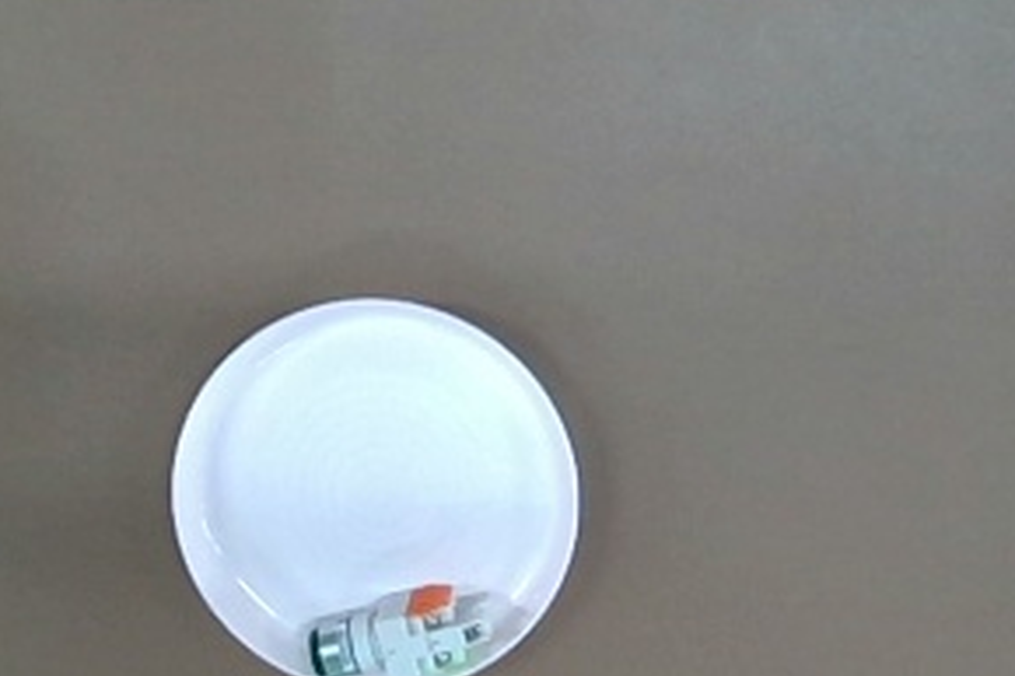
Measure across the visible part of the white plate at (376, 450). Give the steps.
Real span ≈ 18.3 cm
Edges: (173, 497), (575, 497)
Apparent span = 575 - 173 = 402 px
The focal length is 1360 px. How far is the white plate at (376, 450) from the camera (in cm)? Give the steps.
Depth = focal length × real span / apparent span = 1360 × 18.3 / 402 = 61.9 cm
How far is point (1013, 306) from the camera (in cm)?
60.6
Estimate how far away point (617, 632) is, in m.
0.639
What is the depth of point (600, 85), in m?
0.594
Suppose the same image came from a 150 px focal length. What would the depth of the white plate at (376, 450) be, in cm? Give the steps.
Depth = focal length × real span / apparent span = 150 × 18.3 / 402 = 6.8 cm
